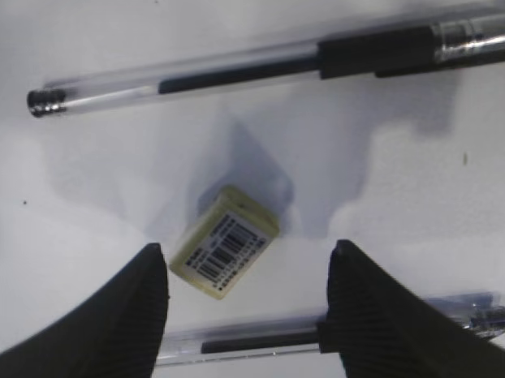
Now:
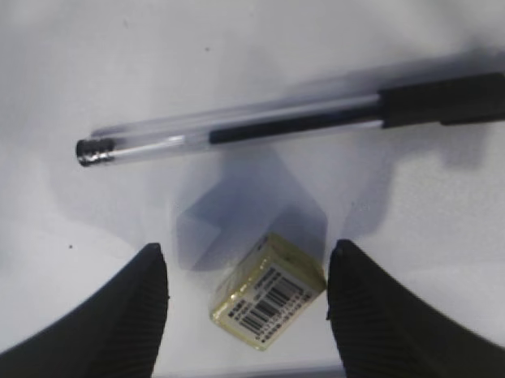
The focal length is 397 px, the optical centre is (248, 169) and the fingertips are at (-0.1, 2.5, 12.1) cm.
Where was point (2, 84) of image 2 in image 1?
out of view
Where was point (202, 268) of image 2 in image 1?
[162, 219]
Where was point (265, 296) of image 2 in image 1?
[221, 243]
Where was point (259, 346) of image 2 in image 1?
[216, 295]
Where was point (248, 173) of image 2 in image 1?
[199, 124]
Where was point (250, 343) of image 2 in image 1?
[208, 291]
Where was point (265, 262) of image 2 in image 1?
[220, 209]
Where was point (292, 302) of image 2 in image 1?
[247, 248]
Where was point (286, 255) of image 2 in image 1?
[240, 202]
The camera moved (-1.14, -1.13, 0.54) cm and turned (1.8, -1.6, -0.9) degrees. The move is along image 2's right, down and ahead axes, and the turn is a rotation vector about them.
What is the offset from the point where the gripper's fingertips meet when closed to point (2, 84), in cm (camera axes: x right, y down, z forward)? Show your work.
Match in image 1: out of view, so can't triangulate
Depth ≈ 11.2 cm
Right of the camera = (x - centre x) · depth / focal length = (2 - 248) · 11.2 / 397 = -6.9 cm
Down from the camera = (y - centre y) · depth / focal length = (84 - 169) · 11.2 / 397 = -2.4 cm
Offset = (right, down, depth) - fingertips = (-6.9, -2.4, 11.2) - (-0.1, 2.5, 12.1) = (-6.8, -4.9, -0.9) cm
If I closed now, would that point be between the fingertips? no
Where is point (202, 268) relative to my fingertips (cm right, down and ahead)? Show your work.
Match in image 1: (162, 219)
Lens distortion: small
With the camera's turn undone = (162, 219) rotated by (-1.8, 1.6, 0.9) degrees = (172, 230)
Shift in y = 230 - 268 = -38 px
Pixels from centre = 230 - 169 = 61 px
Depth = (focal length · move down - pixels from centre · move ahead) / shift = (397 · (-1.13) - 61 · 0.54) / (-38) = (-448.61 - 32.94) / (-38) = -481.55 / (-38) = 12.7 cm
Right of the camera = (x - centre x) · depth / focal length = (202 - 248) · 12.7 / 397 = -1.5 cm
Down from the camera = (y - centre y) · depth / focal length = (268 - 169) · 12.7 / 397 = 3.2 cm
Offset = (right, down, depth) - fingertips = (-1.5, 3.2, 12.7) - (-0.1, 2.5, 12.1) = (-1.4, 0.7, 0.6) cm
If I closed now, would that point be between the fingertips? yes
